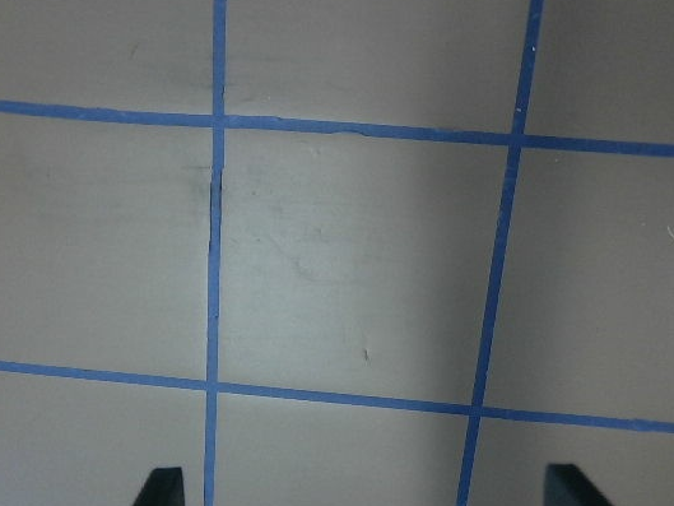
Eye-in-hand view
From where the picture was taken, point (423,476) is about 54.7cm away.
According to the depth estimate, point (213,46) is 46.9cm from the camera.
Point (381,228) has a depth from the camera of 49.7cm.
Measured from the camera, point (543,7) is 45.4cm away.
